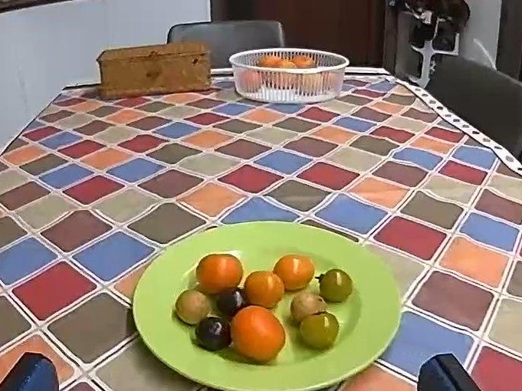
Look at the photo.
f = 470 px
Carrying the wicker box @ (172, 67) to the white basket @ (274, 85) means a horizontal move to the right in the frame.
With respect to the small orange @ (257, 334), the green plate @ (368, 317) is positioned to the right in the frame.
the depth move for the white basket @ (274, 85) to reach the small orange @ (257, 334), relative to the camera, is closer
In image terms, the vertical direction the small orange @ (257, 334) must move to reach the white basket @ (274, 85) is up.
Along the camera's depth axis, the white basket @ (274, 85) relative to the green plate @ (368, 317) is farther.
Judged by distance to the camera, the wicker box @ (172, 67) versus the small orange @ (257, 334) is farther.
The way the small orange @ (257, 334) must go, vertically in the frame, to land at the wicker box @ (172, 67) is up.
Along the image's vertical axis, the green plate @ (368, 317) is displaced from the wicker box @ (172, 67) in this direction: down.
